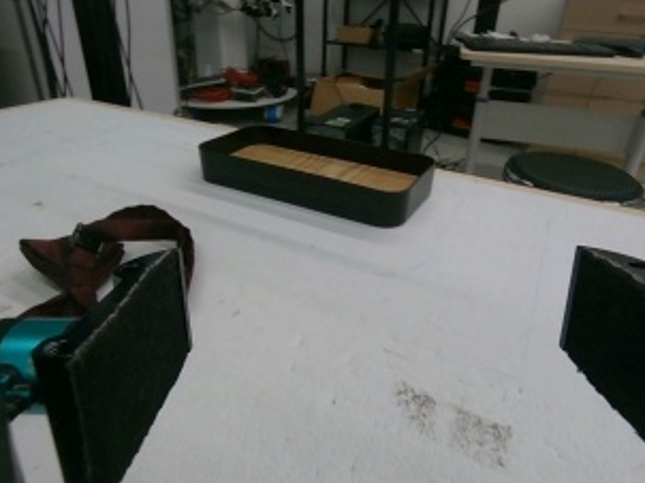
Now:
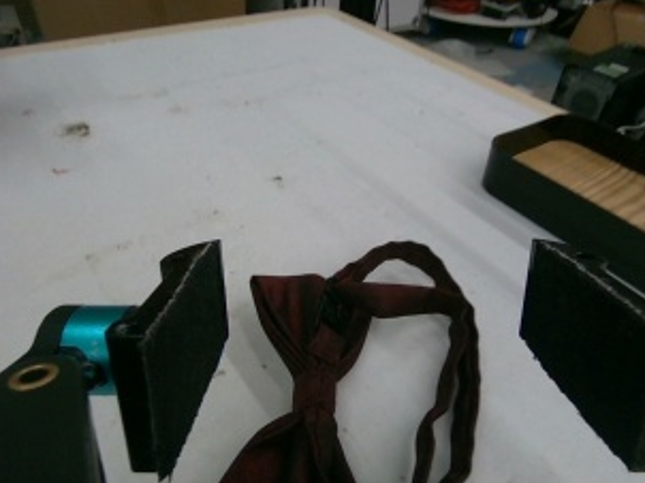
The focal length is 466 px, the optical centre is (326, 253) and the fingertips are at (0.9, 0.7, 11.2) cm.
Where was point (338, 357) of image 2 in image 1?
[93, 265]
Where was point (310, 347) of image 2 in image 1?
[69, 260]
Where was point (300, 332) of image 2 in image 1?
[60, 257]
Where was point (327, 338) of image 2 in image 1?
[82, 254]
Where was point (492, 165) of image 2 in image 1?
[207, 163]
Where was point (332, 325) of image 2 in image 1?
[83, 247]
